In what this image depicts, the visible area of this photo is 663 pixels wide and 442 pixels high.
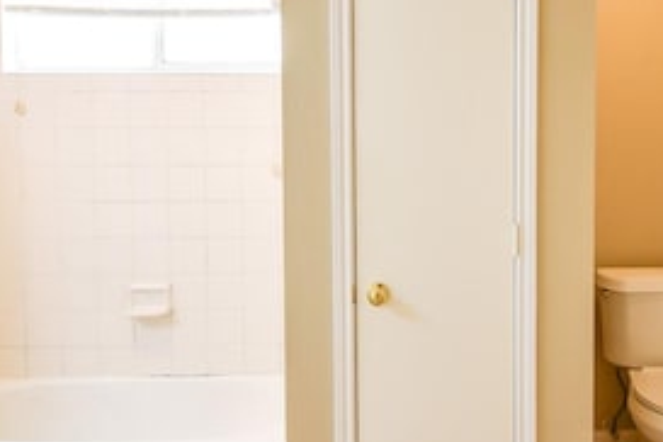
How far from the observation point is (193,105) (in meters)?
2.79

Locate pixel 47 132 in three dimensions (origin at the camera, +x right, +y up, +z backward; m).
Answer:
(-1.18, 0.39, -2.89)

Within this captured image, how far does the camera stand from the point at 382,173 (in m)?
1.76

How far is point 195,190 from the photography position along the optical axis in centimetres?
283

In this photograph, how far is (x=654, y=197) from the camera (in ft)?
8.29

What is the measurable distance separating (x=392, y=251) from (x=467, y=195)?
0.87 ft

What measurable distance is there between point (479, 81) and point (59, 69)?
1.95m

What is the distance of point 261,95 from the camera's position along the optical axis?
9.02ft

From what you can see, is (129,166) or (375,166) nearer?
(375,166)

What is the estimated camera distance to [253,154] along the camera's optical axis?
278 cm

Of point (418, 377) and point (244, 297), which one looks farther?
point (244, 297)

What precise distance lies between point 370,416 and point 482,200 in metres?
0.69

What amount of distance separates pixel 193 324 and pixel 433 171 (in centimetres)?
155

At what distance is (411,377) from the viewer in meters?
1.82

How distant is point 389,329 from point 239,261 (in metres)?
1.17

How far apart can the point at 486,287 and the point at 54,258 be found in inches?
78.4

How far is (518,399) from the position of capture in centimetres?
178

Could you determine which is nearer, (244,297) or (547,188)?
(547,188)

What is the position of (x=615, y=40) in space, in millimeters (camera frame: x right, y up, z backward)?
(1211, 770, -2485)

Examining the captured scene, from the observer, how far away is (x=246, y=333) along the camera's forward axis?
9.39ft

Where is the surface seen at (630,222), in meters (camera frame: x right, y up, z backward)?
(1.29, 0.00, -2.56)
